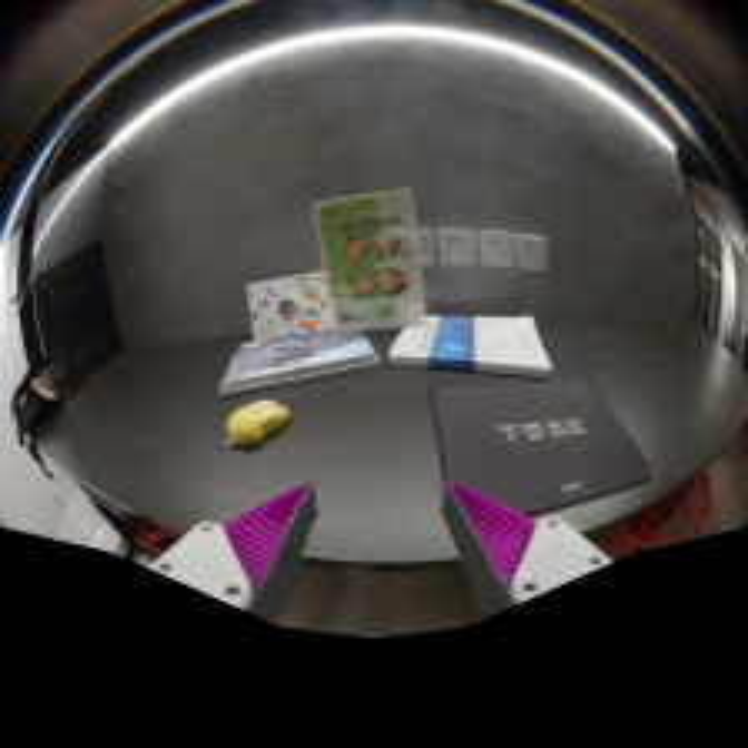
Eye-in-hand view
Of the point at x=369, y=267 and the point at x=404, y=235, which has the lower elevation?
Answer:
point at x=369, y=267
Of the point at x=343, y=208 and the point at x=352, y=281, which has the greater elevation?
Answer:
point at x=343, y=208
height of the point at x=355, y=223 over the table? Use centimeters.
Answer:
26.0
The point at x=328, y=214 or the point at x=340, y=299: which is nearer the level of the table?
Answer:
point at x=340, y=299
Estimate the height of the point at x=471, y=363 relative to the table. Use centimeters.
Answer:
1.8
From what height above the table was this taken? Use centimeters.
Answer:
25.3
